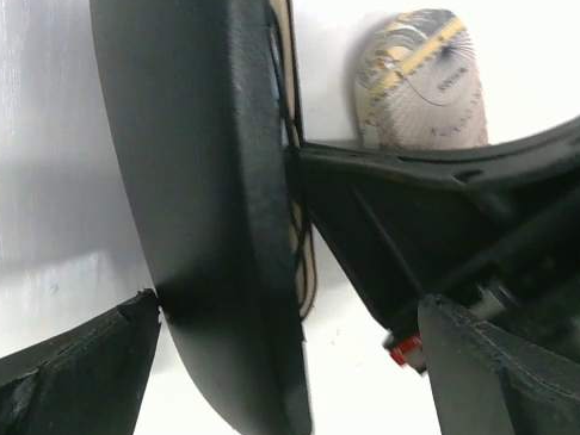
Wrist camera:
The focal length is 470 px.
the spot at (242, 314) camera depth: 10.6 cm.
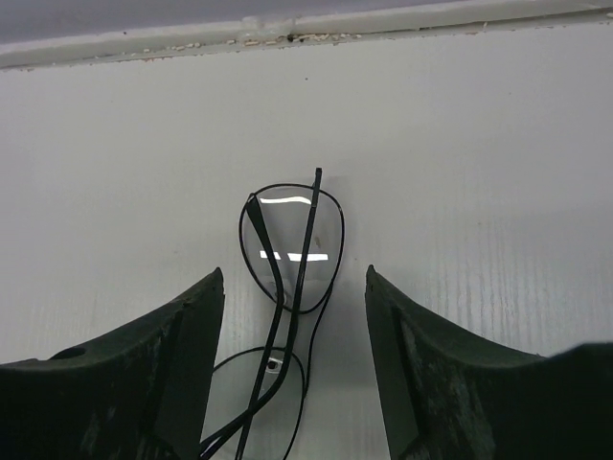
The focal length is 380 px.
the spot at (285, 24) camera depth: 20.0 cm.
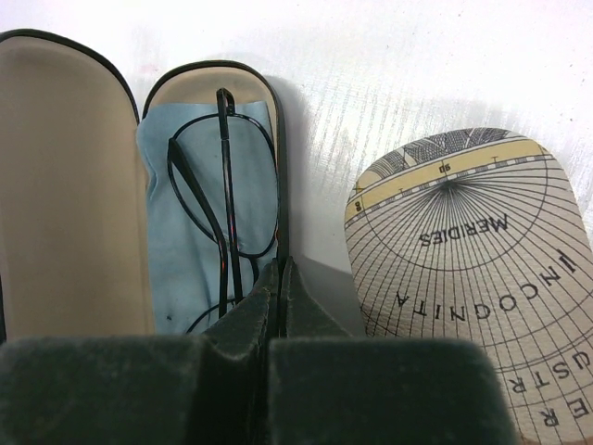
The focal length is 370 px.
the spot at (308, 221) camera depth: 14.7 cm.
